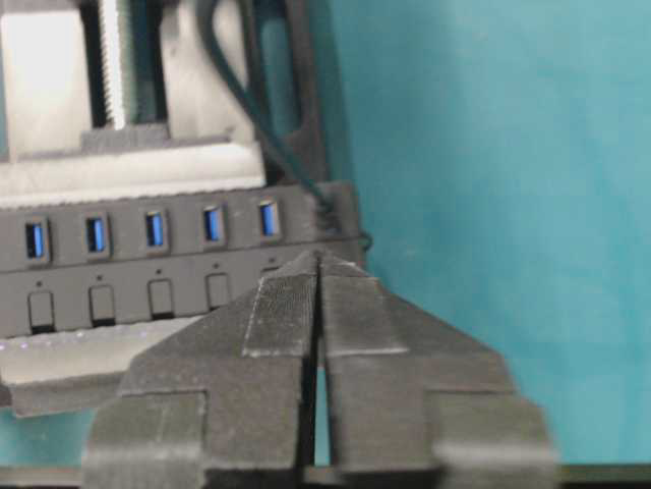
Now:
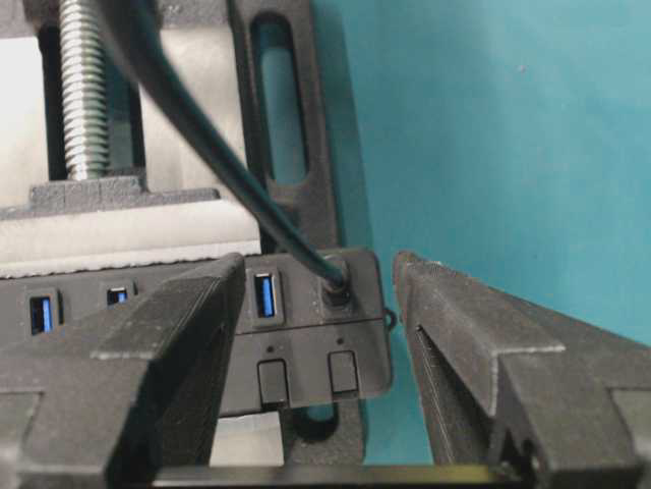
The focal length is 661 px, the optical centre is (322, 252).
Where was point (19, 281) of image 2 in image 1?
[76, 206]
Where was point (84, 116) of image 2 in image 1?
[121, 78]
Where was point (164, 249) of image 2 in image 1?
[187, 183]
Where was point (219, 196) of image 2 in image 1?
[229, 140]
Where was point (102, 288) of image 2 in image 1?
[140, 212]
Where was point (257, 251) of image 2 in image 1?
[261, 184]
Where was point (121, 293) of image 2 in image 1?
[156, 216]
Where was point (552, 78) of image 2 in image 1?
[508, 45]
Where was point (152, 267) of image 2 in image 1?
[178, 197]
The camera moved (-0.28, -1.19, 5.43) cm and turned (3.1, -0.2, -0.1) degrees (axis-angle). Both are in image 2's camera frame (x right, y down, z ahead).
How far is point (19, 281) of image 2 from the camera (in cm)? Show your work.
In image 1: (76, 206)
Lens distortion: small
Without the rotation = (76, 206) rotated by (-3.1, 0.2, 0.1) degrees = (79, 241)
Parallax in x = 79 - 19 = 60 px
Pixels from centre = 79 - 322 = -243 px
Depth = (focal length * move right - pixels from centre * move ahead) / parallax = (661 * (-0.28) - (-243) * 5.43) / 60 = (-185.08 - (-1319.49)) / 60 = 1134.41 / 60 = 18.9 cm
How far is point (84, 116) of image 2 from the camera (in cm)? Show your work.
In image 1: (121, 78)
Lens distortion: small
Without the rotation = (121, 78) rotated by (-3.1, 0.2, 0.1) degrees = (126, 116)
Parallax in x = 126 - 84 = 42 px
Pixels from centre = 126 - 322 = -196 px
Depth = (focal length * move right - pixels from centre * move ahead) / parallax = (661 * (-0.28) - (-196) * 5.43) / 42 = (-185.08 - (-1064.28)) / 42 = 879.2 / 42 = 20.9 cm
